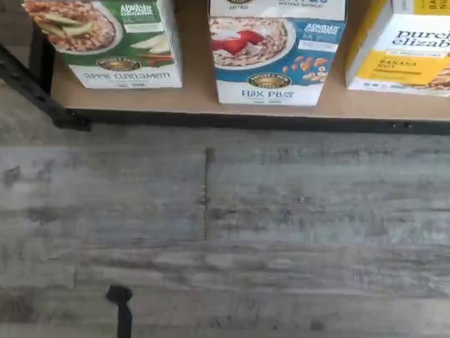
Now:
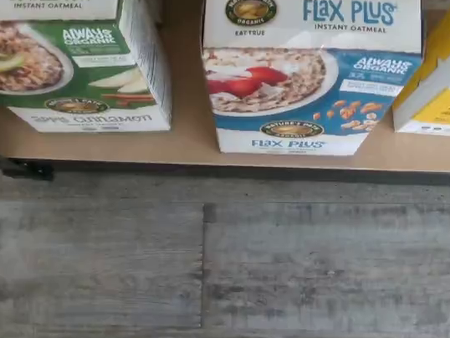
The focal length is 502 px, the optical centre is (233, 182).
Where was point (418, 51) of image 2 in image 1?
[342, 19]
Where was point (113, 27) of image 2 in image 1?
[153, 3]
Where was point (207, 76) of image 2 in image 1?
[212, 37]
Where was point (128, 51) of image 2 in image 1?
[160, 21]
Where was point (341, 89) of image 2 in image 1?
[299, 47]
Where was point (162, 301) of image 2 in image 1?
[175, 221]
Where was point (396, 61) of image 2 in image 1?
[329, 25]
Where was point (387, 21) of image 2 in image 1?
[323, 0]
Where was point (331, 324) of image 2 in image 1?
[302, 236]
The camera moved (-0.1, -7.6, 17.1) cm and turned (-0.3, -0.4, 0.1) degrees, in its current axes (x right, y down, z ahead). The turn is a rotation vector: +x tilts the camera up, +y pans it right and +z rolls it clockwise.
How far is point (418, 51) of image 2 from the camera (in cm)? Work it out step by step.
Same point in image 1: (342, 19)
Lens distortion: small
Corrected for the turn = (342, 19) rotated by (0.3, 0.4, -0.1) degrees = (346, 16)
Shift in x = 346 - 418 = -72 px
Pixels from centre = 346 - 233 = 113 px
Depth = (focal length * move right - pixels from centre * move ahead) / shift = (502 * (-0.1) - 113 * 17.1) / (-72) = (-50.2 - 1932.3) / (-72) = -1982.5 / (-72) = 27.5 cm
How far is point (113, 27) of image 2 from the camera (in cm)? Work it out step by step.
Same point in image 1: (153, 3)
Lens distortion: small
Corrected for the turn = (153, 3) rotated by (0.3, 0.4, -0.1) degrees = (156, 0)
Shift in x = 156 - 113 = 43 px
Pixels from centre = 156 - 233 = -77 px
Depth = (focal length * move right - pixels from centre * move ahead) / shift = (502 * (-0.1) - (-77) * 17.1) / 43 = (-50.2 - (-1316.7)) / 43 = 1266.5 / 43 = 29.5 cm
